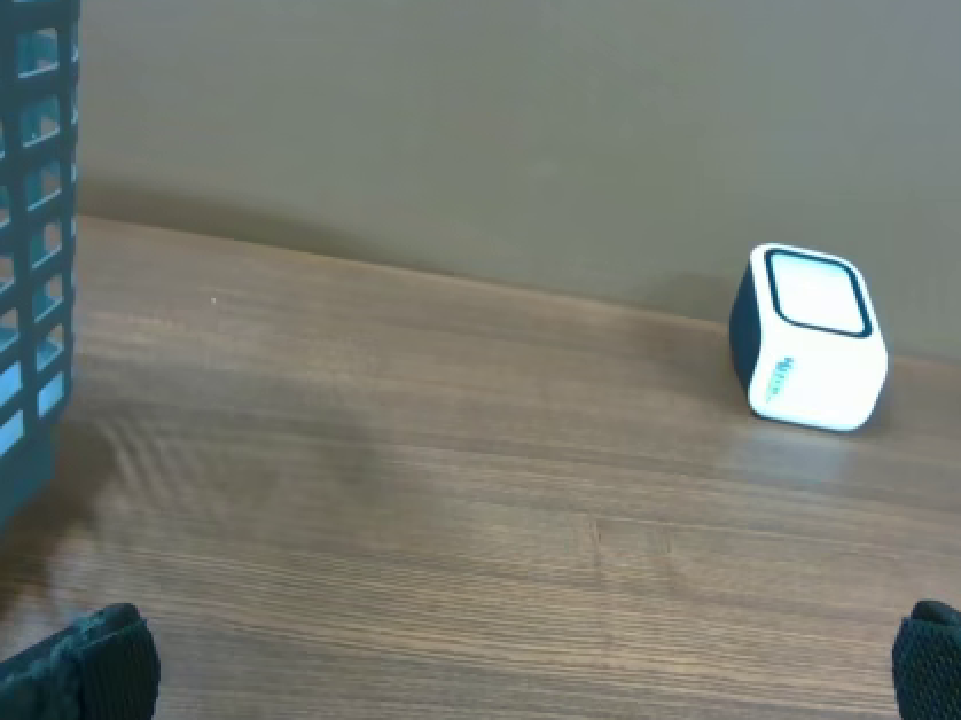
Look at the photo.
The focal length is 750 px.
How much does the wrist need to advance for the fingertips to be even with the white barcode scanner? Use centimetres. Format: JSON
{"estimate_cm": 37.8}
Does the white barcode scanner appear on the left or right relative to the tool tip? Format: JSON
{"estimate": "right"}
